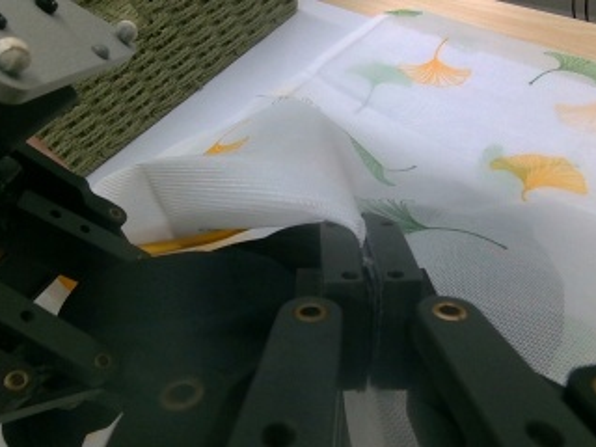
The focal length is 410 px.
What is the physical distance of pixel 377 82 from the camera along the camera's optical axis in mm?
313

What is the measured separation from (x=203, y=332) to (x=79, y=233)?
6.2 cm

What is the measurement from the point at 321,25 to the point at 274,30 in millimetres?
46

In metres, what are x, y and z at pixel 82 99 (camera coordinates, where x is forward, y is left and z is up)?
(0.304, 0.157, 0.091)

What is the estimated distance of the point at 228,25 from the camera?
0.35 m

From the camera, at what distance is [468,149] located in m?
0.26

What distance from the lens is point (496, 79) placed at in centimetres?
28.8

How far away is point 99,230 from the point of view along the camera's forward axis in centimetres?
14.8

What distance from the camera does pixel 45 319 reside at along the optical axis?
0.309 ft

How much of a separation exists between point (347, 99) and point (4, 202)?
9.35 inches

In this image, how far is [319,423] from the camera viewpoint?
0.164 ft

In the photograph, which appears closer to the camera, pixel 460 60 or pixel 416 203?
pixel 416 203

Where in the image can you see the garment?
(235, 185)

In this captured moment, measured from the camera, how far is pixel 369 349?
0.09 m

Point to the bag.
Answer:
(284,151)

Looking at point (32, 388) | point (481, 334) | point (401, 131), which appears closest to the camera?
point (481, 334)

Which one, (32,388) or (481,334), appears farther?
(32,388)

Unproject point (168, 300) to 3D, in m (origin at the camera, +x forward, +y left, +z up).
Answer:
(0.114, 0.036, -0.021)

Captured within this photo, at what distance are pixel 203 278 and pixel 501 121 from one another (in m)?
0.24
